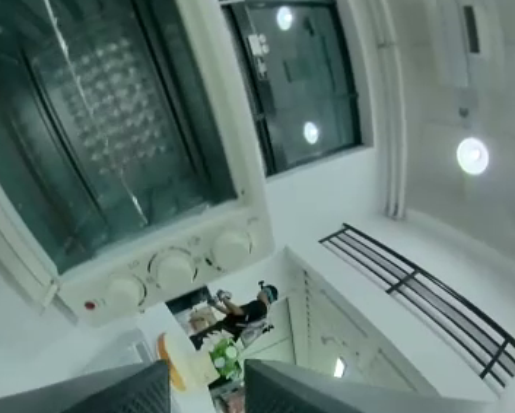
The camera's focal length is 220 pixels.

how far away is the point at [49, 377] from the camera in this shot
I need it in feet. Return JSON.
{"estimate_ft": 0.3}

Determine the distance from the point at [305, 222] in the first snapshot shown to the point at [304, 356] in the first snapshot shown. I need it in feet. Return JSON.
{"estimate_ft": 13.4}

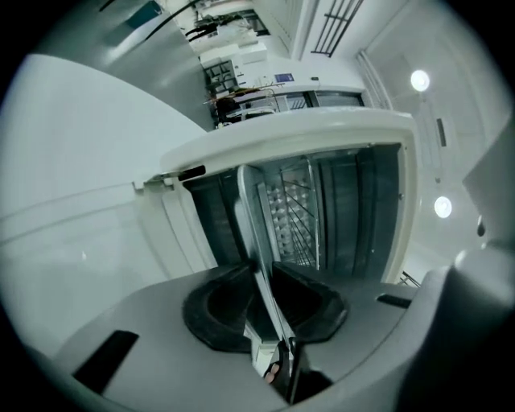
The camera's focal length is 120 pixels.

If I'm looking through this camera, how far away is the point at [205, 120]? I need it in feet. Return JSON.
{"estimate_ft": 6.5}

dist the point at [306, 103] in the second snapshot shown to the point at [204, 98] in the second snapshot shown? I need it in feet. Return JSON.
{"estimate_ft": 8.2}

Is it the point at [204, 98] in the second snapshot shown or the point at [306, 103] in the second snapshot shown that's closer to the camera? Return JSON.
{"estimate": "point at [204, 98] in the second snapshot shown"}

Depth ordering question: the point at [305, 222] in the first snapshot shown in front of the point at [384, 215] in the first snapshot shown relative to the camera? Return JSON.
{"estimate": true}

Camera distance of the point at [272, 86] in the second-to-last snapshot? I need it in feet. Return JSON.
{"estimate_ft": 10.7}

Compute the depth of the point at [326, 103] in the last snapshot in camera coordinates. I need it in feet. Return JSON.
{"estimate_ft": 8.2}

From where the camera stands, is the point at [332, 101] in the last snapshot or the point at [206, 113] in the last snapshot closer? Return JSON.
{"estimate": "point at [206, 113] in the last snapshot"}

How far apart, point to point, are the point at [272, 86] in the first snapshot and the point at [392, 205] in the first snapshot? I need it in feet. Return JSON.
{"estimate_ft": 10.3}

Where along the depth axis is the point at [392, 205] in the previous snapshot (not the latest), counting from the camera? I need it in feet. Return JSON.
{"estimate_ft": 14.2}

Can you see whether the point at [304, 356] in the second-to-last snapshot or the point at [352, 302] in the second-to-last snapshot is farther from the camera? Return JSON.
{"estimate": "point at [304, 356] in the second-to-last snapshot"}

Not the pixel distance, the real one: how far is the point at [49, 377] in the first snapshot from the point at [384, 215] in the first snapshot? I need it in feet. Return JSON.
{"estimate_ft": 17.1}

